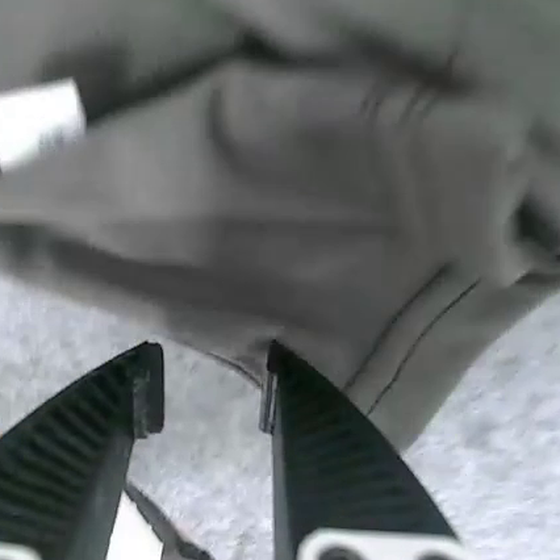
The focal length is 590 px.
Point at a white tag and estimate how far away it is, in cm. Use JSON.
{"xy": [33, 122], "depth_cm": 13.5}
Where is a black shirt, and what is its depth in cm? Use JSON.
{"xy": [297, 212], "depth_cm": 14.0}
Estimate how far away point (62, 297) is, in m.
0.170
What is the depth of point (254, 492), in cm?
21.6
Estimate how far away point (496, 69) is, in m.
0.117
